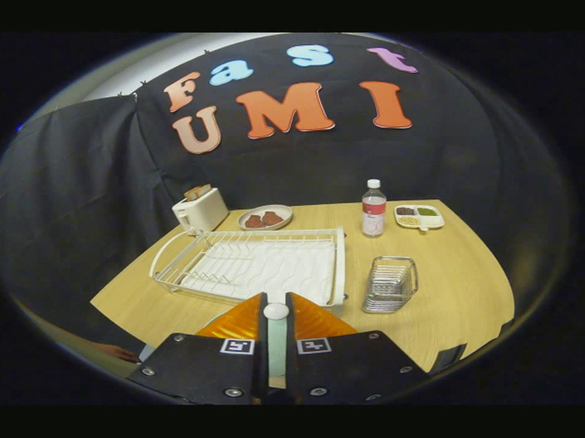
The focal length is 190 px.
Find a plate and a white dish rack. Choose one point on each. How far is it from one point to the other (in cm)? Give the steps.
Plate: at (282, 210), depth ≈ 67.7 cm
White dish rack: at (233, 265), depth ≈ 47.7 cm
Offset across the image ≈ 21.7 cm
Depth offset = 67.7 - 47.7 = 20.0 cm
Straight-line distance = √(offset across the image² + depth offset²) = √(21.7² + 20.0²) = 29.5 cm
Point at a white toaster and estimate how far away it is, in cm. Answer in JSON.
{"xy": [201, 213], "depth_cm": 63.4}
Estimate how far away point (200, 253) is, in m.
0.55
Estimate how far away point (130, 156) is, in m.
0.76
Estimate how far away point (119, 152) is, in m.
0.69
